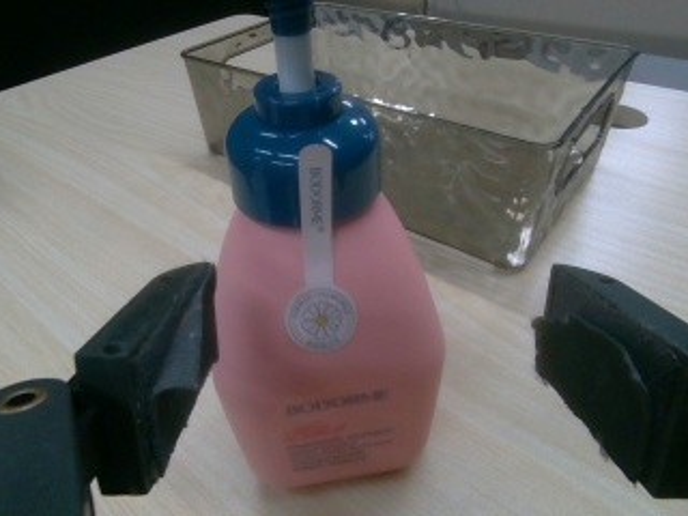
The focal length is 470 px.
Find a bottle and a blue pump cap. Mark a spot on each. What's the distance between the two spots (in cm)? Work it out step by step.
Bottle: pixel (330, 364), depth ≈ 12.2 cm
Blue pump cap: pixel (293, 121), depth ≈ 10.0 cm
Offset in the image plane ≈ 5.8 cm
Depth offset = 12.2 - 10.0 = 2.2 cm
Distance = √(offset in the image plane² + depth offset²) = √(5.8² + 2.2²) = 6.2 cm
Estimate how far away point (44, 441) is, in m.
0.054
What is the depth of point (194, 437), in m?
0.192
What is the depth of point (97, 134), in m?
0.408
